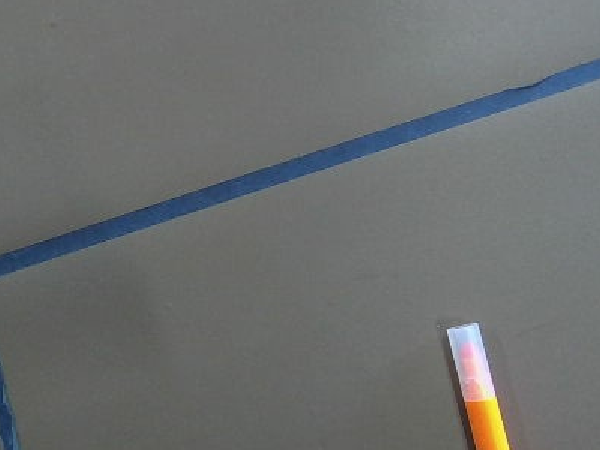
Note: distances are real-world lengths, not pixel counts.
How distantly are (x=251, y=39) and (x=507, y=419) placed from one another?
0.23 m

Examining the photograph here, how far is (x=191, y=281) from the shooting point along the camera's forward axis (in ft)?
1.15

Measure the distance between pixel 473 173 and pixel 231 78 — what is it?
133mm

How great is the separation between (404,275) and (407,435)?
78 mm

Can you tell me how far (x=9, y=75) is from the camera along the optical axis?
1.194 ft

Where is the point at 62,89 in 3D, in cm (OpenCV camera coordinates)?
(-12.1, -6.9, 36.3)

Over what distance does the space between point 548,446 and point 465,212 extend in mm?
121

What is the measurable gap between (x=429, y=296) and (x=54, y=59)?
0.23 metres

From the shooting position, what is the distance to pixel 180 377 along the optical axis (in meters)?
0.34

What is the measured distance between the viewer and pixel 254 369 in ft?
1.13

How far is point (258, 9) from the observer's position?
365 millimetres

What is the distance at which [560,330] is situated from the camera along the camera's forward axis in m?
0.34

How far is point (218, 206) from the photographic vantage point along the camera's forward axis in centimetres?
35.4

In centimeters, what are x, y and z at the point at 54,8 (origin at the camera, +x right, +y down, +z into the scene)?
(-12.7, -11.2, 36.8)

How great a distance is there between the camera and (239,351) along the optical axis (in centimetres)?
34.5

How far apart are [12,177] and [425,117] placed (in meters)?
0.21

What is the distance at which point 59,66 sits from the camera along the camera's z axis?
1.194ft

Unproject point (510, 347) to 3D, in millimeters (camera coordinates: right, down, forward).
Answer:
(104, 61, 341)
